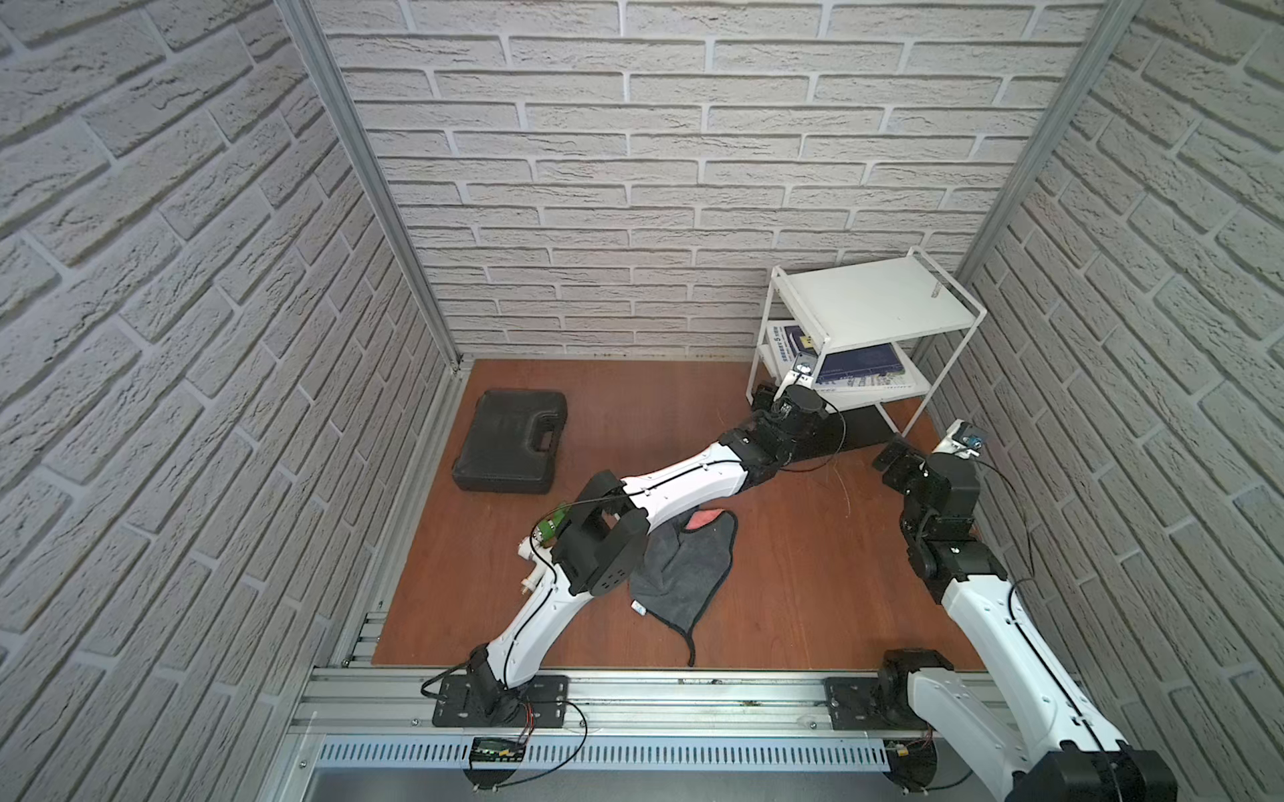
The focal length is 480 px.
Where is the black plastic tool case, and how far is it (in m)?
(487, 443), 1.002 m
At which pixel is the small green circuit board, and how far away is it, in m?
(483, 749), 0.734 m
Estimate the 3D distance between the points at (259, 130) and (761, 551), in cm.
101.0
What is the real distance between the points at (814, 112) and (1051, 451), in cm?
70.6
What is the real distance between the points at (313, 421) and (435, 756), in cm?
54.0
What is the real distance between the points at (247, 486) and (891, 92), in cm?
112.9
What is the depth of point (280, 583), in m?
0.711
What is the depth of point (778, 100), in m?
0.807
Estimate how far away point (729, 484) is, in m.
0.650
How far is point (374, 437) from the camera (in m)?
0.940
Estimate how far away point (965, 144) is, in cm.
86.7
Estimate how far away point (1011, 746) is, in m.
0.503
